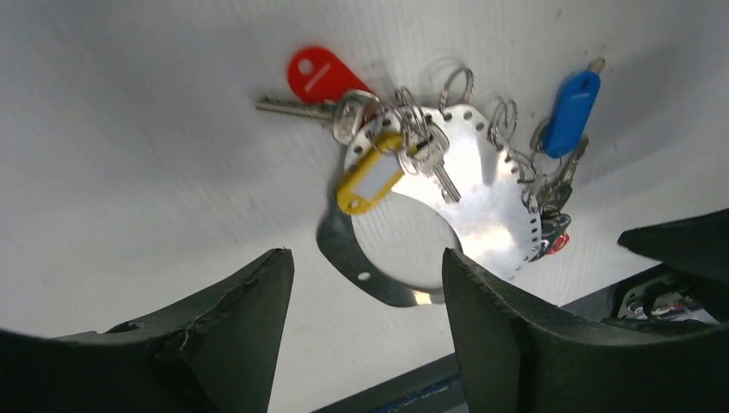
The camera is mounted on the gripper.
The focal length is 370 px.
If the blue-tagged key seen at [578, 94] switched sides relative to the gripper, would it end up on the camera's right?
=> no
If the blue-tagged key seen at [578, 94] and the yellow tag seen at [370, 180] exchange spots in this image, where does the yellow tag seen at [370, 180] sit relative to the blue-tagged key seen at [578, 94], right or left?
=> right
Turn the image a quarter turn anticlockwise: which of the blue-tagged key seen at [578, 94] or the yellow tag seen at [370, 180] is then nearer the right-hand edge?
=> the yellow tag
